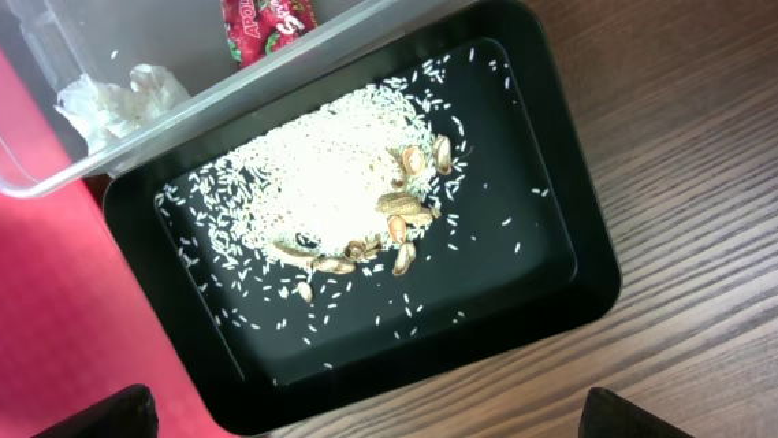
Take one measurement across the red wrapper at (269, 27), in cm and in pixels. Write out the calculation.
Actual size ≈ 5.3 cm
Opposite edges: (227, 35), (314, 19)
Size in the image = √((314 − 227)² + (35 − 19)²) = 88 px
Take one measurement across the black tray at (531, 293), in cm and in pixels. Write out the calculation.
Actual size ≈ 27.3 cm
Opposite edges: (147, 295), (579, 147)
Size in the image = √((579 − 147)² + (295 − 147)²) = 457 px
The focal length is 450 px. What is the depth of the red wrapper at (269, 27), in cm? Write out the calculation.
Depth = focal length × actual size ÷ size in the image = 450 × 5.3 ÷ 88 = 27.1 cm
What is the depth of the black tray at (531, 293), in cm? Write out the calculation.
Depth = focal length × actual size ÷ size in the image = 450 × 27.3 ÷ 457 = 26.9 cm
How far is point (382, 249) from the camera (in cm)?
29.3
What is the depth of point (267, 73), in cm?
18.6
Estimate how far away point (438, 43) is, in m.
0.26
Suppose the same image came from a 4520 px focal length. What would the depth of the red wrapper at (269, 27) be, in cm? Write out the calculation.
Depth = focal length × actual size ÷ size in the image = 4520 × 5.3 ÷ 88 = 272.2 cm
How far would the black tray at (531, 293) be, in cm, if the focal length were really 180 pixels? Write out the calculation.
Depth = focal length × actual size ÷ size in the image = 180 × 27.3 ÷ 457 = 10.8 cm
